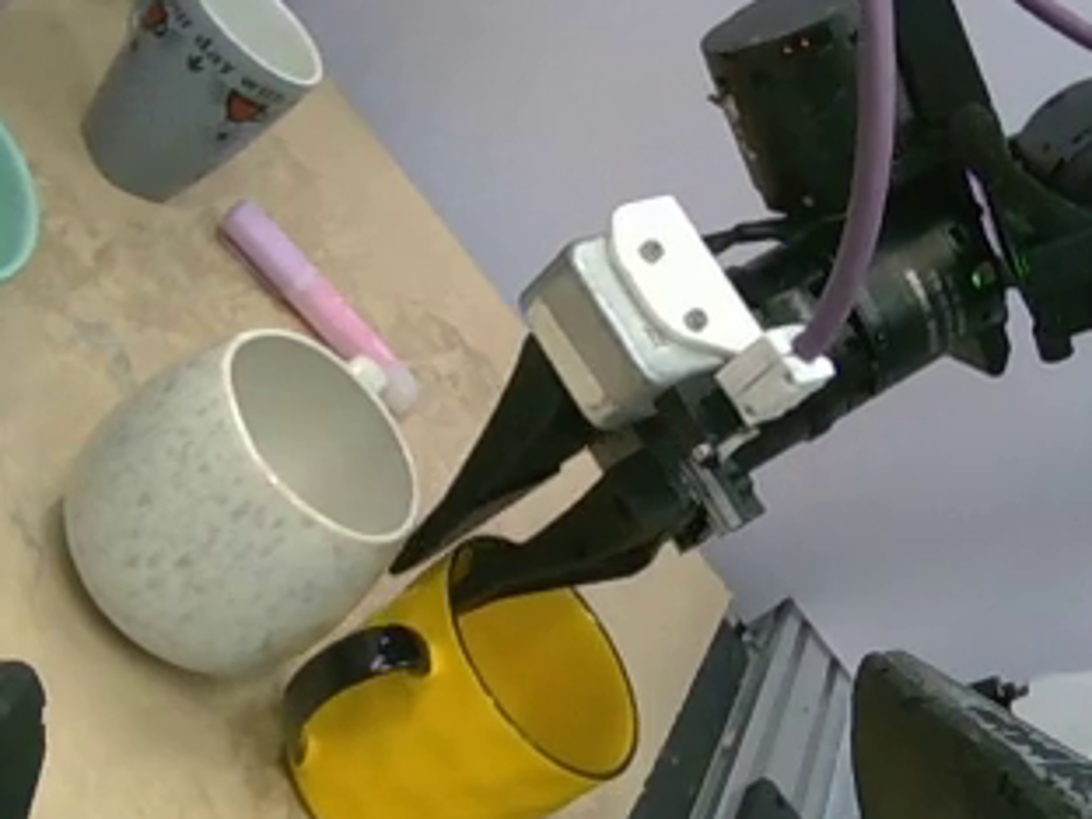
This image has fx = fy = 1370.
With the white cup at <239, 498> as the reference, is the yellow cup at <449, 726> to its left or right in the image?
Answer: Right.
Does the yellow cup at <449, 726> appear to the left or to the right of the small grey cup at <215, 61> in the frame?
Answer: Right.
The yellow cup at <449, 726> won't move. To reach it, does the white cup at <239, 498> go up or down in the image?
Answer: Down.
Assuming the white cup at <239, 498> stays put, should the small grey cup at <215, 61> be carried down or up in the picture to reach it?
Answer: Down.
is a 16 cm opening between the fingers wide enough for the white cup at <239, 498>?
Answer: Yes.
